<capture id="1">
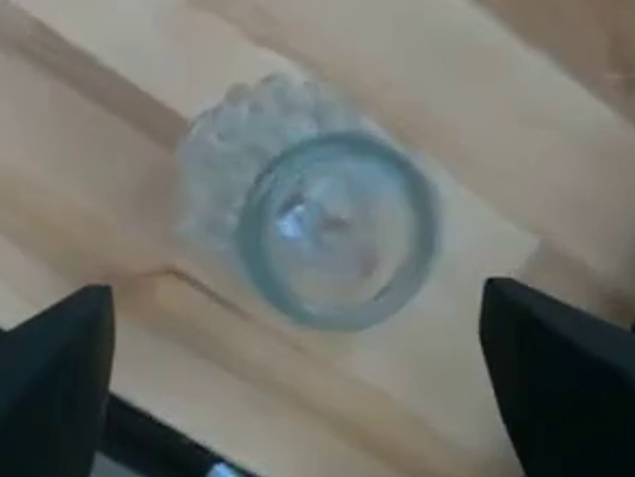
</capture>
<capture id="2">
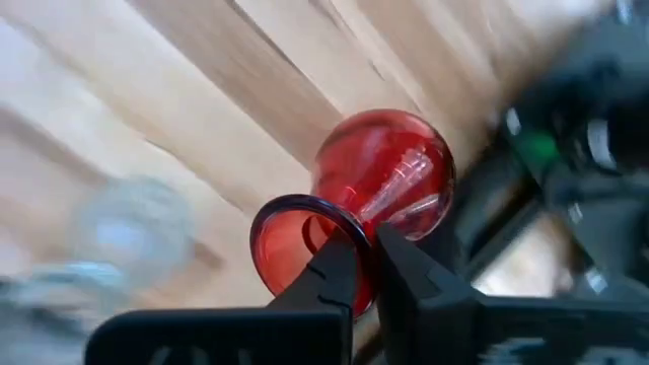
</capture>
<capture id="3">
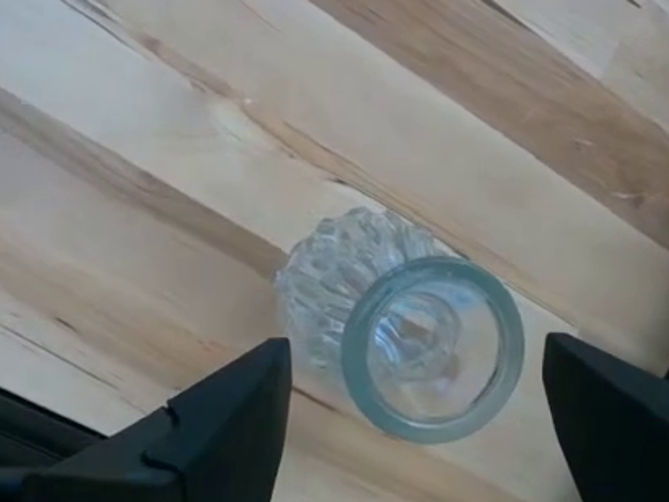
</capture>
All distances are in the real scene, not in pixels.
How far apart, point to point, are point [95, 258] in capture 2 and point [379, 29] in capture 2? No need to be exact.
~24cm.
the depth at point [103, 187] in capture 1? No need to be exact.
~23cm.
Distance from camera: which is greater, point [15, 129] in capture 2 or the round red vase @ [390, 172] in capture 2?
Point [15, 129] in capture 2.
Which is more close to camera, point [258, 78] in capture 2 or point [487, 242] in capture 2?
Point [258, 78] in capture 2.
